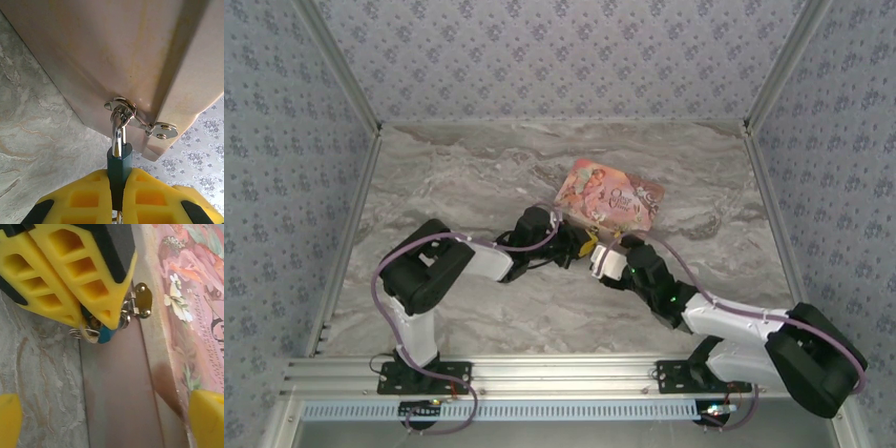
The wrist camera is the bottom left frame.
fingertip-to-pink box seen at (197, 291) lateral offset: 7.3 cm right
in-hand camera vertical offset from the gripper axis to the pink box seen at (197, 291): 1.2 cm up
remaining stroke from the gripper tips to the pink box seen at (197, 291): 10.0 cm
